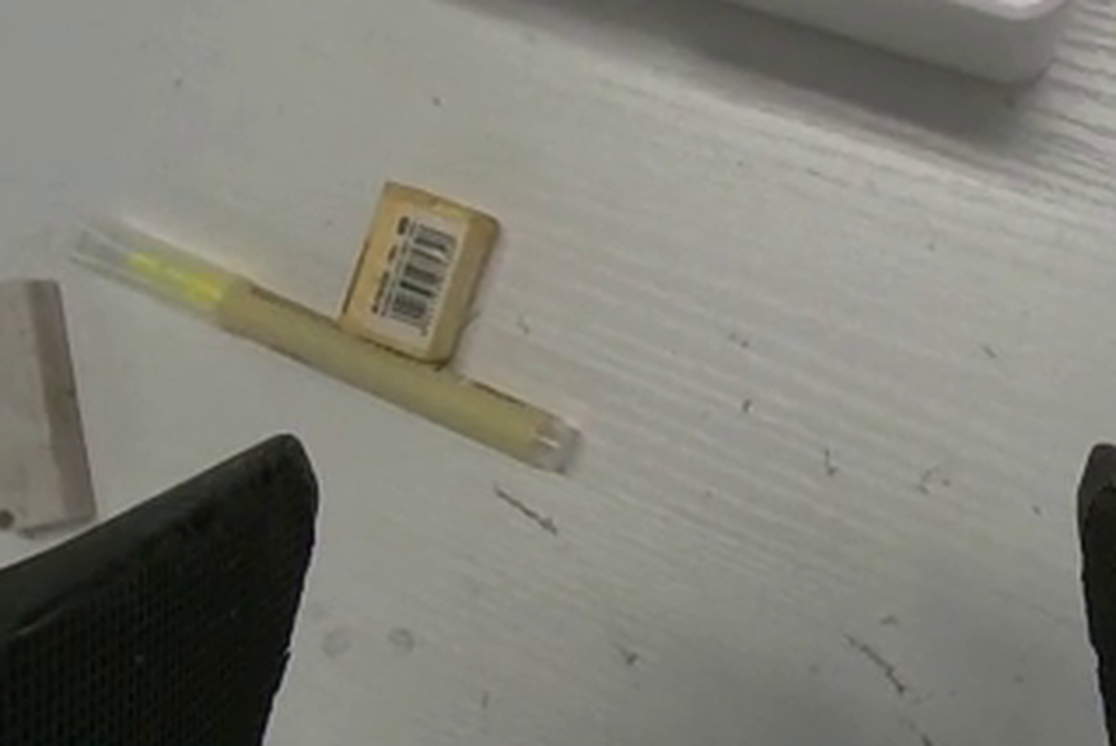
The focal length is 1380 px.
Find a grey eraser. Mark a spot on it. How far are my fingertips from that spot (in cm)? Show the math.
Where the fingertips would meet: at (691, 474), depth: about 14.9 cm
Grey eraser: at (15, 351), depth: about 29.9 cm
Ahead = object depth - fingertip depth = 29.9 - 14.9 = 15.0 cm
Right of the fingertips: about -15.5 cm
Down from the fingertips: about -1.0 cm
Total distance = sqrt(ahead^2 + right^2 + down^2) = sqrt(15.0^2 + (-15.5)^2 + (-1.0)^2) = 21.6 cm
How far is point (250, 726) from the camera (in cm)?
13.0
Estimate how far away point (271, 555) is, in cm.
13.6
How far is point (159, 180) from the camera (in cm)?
30.5
